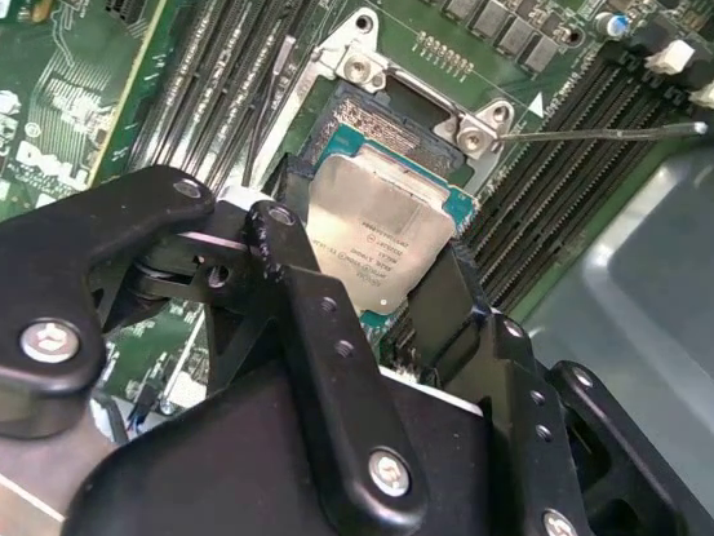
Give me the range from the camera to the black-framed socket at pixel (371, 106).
That's 0.172 meters.
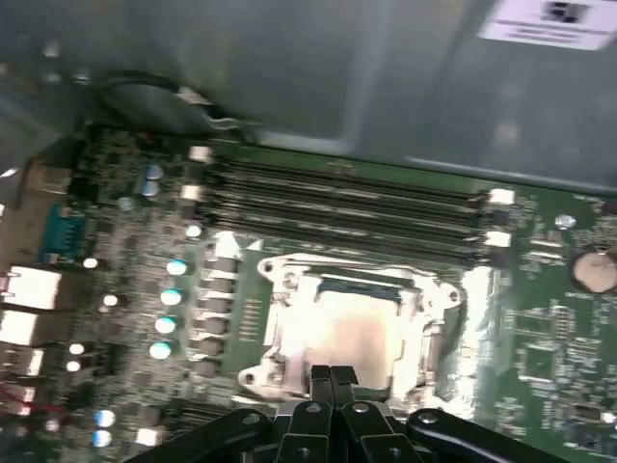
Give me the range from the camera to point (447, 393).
That's 0.188 meters.
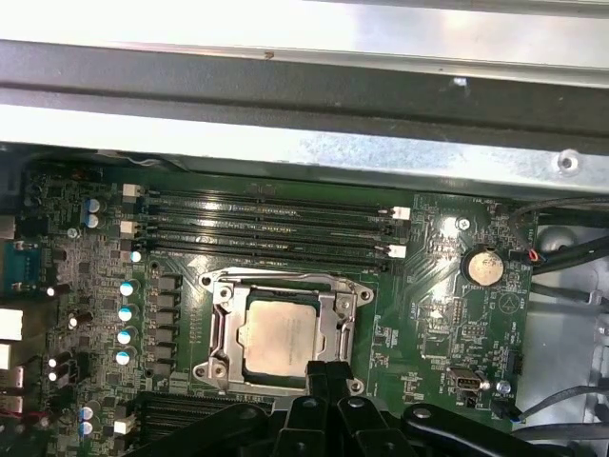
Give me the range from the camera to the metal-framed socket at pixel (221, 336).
That's 0.224 meters.
